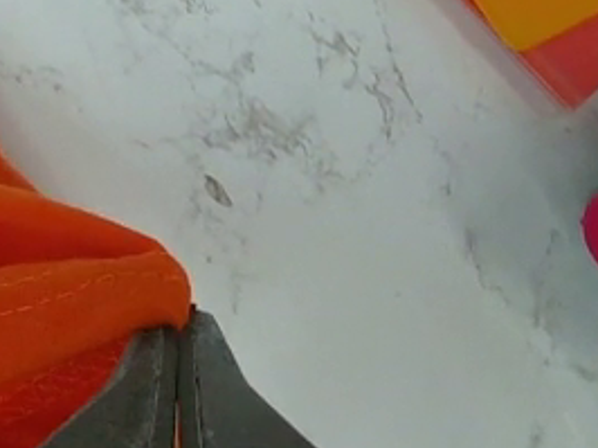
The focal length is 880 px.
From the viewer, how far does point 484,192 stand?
0.326 meters

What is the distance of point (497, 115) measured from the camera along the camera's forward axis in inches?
13.15

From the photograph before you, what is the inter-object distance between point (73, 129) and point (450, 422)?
165 mm

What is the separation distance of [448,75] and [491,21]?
0.084 ft

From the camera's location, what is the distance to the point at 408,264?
31.5 cm

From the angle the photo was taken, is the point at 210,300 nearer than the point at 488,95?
Yes

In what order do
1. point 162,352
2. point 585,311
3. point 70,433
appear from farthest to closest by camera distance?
1. point 585,311
2. point 162,352
3. point 70,433

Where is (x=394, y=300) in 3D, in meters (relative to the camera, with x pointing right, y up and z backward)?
(0.032, -0.026, -0.312)

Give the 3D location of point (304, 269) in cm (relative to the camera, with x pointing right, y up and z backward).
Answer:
(0.1, -1.6, -30.9)

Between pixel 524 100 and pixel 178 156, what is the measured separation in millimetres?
130

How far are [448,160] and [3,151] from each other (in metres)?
0.160

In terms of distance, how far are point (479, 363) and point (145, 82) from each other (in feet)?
0.504

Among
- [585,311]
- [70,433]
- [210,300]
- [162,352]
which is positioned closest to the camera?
[70,433]

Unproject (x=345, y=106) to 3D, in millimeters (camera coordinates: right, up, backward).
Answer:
(16, 43, -326)

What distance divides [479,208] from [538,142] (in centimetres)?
3.5

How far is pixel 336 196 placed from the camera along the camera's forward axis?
31.7 centimetres

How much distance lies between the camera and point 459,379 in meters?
0.309

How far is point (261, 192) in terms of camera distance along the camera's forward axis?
0.313m

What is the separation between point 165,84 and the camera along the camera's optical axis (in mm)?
316

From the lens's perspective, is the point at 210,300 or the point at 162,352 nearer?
the point at 162,352

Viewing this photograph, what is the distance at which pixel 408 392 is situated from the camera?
305mm

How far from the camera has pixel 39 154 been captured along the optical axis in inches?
11.94
